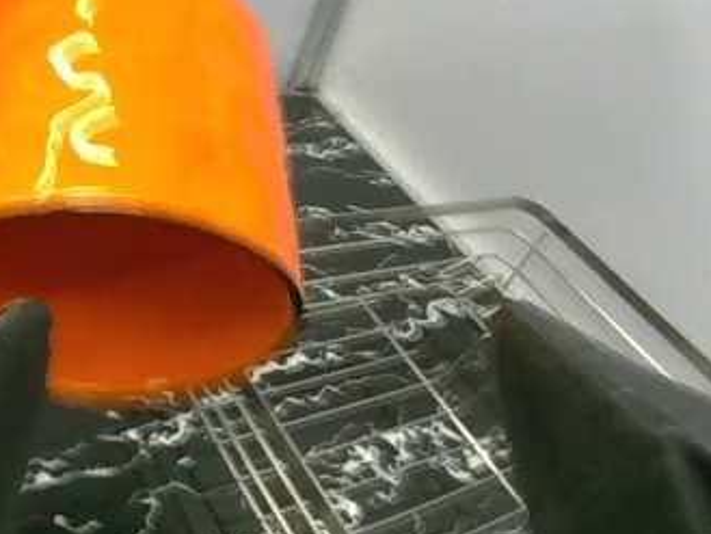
Depth ordering question: pixel (320,398) in front of pixel (418,33) relative to the camera?
Answer: Yes
What is the true 3D distance from pixel (349,139) to pixel (327,1)? Roughly is fine. Don't use digits.
Answer: Nineteen centimetres
Work out how far pixel (649,277) is from the camera's viewpoint. Roughly is fine. Don't use digits.
Answer: Seventy-nine centimetres
